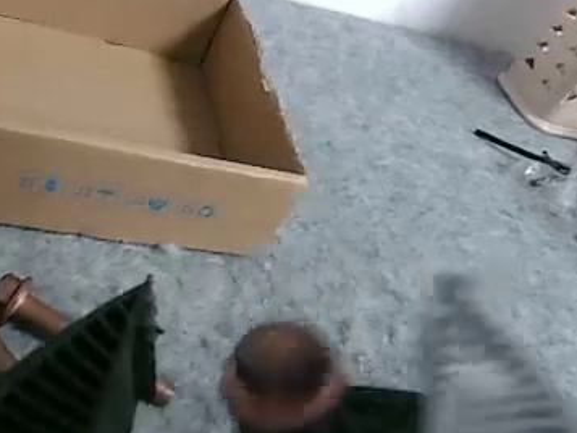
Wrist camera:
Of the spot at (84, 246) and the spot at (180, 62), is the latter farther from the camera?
yes
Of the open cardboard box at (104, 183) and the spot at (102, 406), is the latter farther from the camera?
no
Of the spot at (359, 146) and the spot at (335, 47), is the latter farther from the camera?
yes
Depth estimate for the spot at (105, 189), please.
approx. 27.8 centimetres
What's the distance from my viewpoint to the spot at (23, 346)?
approx. 24.8 centimetres
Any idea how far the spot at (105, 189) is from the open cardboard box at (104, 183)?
approx. 0.4 centimetres
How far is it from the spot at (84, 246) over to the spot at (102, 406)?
approx. 20.3 centimetres
